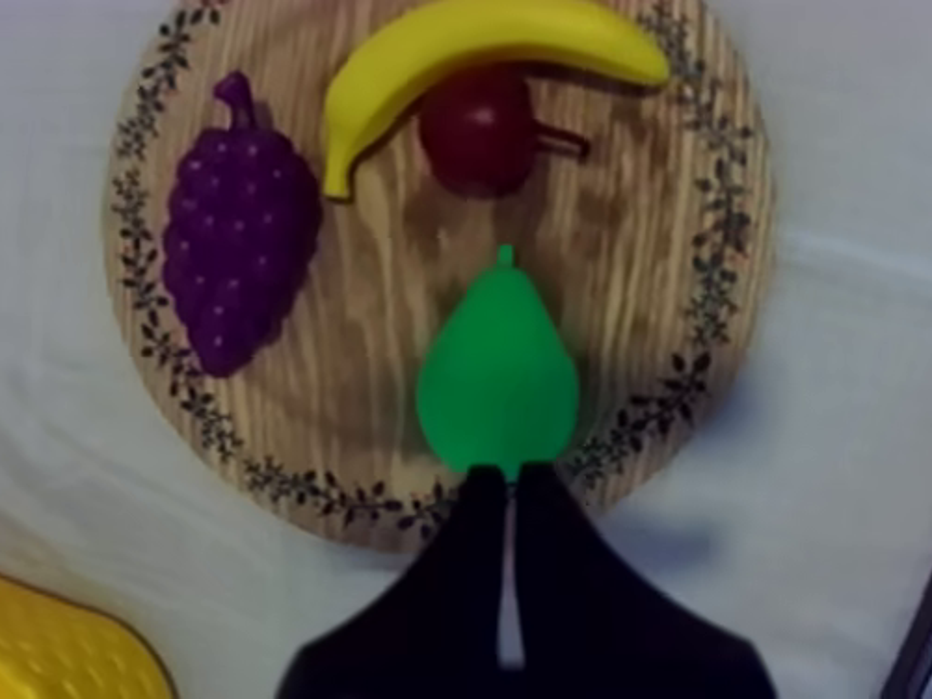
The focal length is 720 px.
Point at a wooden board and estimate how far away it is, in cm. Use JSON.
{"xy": [637, 227], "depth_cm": 31.4}
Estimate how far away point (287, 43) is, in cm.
32.5
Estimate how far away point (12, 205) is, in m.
0.367
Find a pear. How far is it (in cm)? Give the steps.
Pixel: (499, 374)
Edges: (417, 409), (558, 337)
Size in pixels = sqrt((558 - 417)^2 + (409 - 337)^2) = 158 px
True size ≈ 6.3 cm
Depth = focal length * true size / size in pixels = 720 * 6.3 / 158 = 28.7 cm
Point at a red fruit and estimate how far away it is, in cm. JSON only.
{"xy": [480, 132], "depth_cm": 28.3}
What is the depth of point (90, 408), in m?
0.377
